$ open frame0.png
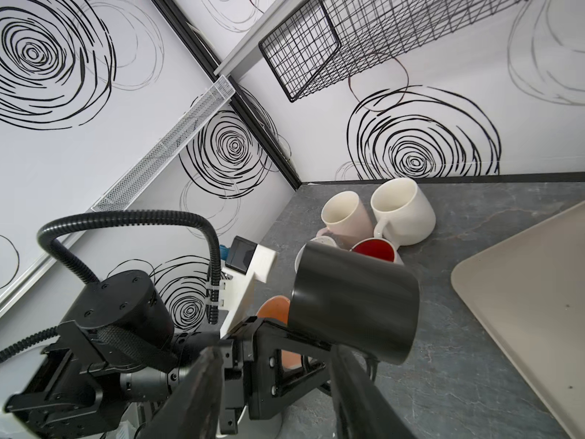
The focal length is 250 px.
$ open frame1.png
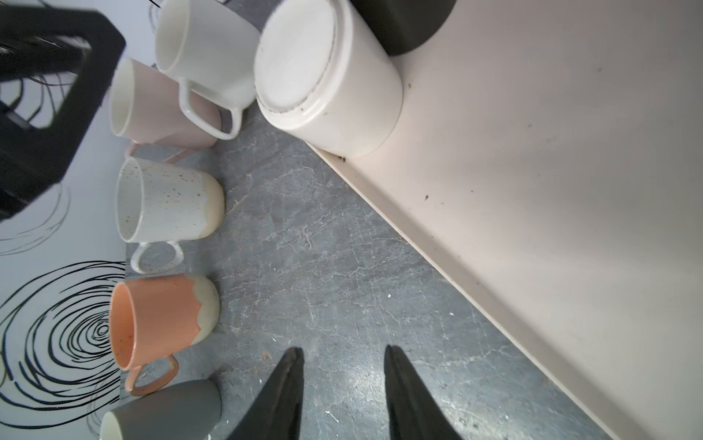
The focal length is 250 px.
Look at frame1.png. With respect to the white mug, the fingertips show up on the right side of the frame.
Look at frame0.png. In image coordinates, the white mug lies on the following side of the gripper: right.
